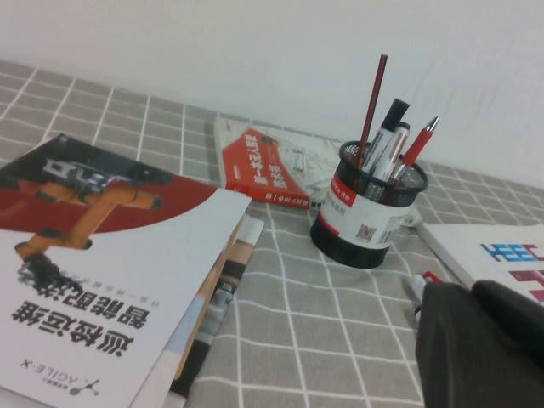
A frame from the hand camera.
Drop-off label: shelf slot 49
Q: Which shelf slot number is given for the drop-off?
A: The drop-off is shelf slot 49.
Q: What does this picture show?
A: A tiled surface against a plain wall holds a black mesh cup of pens and markers, with printed booklets or magazines around it and part of a dark gripper at the lower right.
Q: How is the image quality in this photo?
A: Slightly soft and grainy, evenly lit
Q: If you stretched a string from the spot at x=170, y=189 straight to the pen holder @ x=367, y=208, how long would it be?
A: Around 192mm
